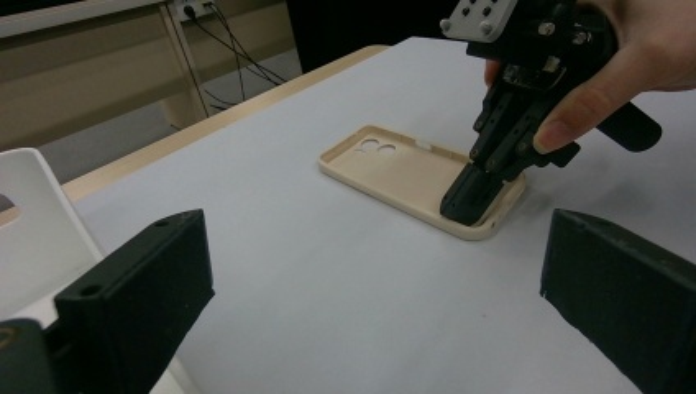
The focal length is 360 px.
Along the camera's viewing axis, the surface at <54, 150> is 2.05 meters out.
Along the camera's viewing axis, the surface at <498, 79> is 0.24 meters out.
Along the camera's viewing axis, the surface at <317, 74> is 0.61 meters out.
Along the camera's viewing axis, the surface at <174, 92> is 1.60 meters out.
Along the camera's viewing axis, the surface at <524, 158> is 0.22 meters out.
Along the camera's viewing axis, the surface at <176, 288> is 0.08 meters out.
